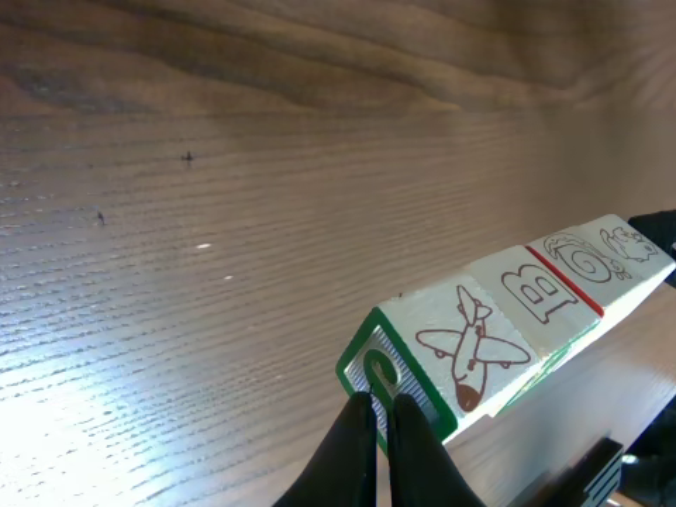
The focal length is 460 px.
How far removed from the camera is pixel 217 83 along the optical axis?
186mm

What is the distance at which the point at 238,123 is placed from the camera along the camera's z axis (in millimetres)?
193

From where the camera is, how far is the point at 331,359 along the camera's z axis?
9.69 inches

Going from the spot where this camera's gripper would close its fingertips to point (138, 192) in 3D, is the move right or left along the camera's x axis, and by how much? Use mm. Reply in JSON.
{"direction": "left", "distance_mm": 82}

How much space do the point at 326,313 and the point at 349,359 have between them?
132 millimetres

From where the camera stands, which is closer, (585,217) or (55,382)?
(55,382)

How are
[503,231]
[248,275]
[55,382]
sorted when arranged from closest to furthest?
1. [55,382]
2. [248,275]
3. [503,231]

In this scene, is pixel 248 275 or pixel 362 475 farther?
pixel 248 275

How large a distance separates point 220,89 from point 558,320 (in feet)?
0.50

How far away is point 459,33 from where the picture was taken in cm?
25.8

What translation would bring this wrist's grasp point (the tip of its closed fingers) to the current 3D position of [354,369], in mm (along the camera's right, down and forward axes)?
(-5, -7, 10)

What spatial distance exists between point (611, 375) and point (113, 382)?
1.741 feet

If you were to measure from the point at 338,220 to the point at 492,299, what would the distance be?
0.435ft

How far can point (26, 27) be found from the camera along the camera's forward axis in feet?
0.49

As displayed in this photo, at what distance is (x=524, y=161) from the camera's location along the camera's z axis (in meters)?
0.32

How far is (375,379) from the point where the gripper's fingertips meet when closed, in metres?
0.008

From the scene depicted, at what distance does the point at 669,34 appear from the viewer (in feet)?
1.44

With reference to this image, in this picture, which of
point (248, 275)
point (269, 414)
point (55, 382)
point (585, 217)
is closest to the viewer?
point (55, 382)

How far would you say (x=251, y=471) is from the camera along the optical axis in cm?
22.8

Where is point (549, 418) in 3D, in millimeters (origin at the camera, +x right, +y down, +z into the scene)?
(207, 162, 426)

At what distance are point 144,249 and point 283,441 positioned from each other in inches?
4.76

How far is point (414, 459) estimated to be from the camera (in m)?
0.06

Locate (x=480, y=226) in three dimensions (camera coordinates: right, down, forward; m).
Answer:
(0.097, -0.019, 0.303)

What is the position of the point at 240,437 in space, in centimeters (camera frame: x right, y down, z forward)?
(-4.6, 8.7, 22.0)

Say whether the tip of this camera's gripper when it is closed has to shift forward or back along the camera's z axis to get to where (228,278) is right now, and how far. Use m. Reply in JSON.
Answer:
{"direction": "forward", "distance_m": 0.109}

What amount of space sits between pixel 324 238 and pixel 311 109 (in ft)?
0.20
